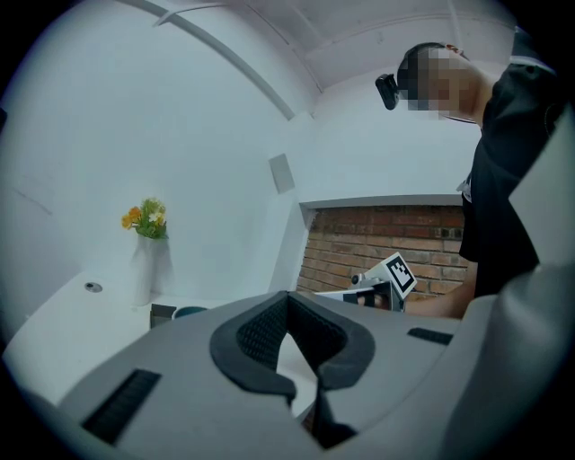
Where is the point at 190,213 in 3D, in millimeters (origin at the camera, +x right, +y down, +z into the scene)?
(-417, -68, 505)

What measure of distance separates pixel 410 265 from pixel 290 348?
592 mm

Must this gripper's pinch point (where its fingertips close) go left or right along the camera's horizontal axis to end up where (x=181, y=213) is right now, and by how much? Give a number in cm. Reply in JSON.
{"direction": "left", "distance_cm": 44.9}

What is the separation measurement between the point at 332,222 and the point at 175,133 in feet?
3.030

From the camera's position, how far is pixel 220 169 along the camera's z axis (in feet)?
1.934

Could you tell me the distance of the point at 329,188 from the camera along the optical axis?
0.702m

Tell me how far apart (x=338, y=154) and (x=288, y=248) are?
64.0cm

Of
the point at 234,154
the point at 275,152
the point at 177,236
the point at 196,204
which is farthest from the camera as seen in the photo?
the point at 275,152

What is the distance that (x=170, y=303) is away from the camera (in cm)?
39.3

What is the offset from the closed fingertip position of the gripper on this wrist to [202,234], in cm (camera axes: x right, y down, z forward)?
(-38.9, -3.2, 44.0)

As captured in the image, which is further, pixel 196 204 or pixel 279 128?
pixel 279 128

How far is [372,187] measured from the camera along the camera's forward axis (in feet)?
1.802

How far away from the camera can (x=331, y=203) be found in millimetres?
711

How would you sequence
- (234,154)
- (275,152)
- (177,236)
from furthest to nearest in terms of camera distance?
(275,152)
(234,154)
(177,236)

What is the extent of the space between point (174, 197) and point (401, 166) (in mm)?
995

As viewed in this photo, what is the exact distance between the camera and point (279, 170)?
78.9 cm

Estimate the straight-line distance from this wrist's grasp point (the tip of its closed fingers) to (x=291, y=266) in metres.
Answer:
0.690

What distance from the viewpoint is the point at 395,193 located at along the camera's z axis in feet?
1.553

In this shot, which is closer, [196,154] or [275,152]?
[196,154]

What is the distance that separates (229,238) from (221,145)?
1.561ft

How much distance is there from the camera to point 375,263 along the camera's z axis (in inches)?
22.21

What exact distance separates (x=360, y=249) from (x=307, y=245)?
32.0cm

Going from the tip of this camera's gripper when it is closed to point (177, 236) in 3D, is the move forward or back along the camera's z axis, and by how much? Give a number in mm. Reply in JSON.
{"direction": "forward", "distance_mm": 361}

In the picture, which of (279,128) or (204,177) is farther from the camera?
(279,128)

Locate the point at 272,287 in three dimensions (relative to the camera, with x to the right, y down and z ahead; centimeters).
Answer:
(-8.0, 30.6, 68.2)

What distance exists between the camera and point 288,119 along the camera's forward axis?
0.908m

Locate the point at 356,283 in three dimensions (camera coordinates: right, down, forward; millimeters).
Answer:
(123, 97, 219)
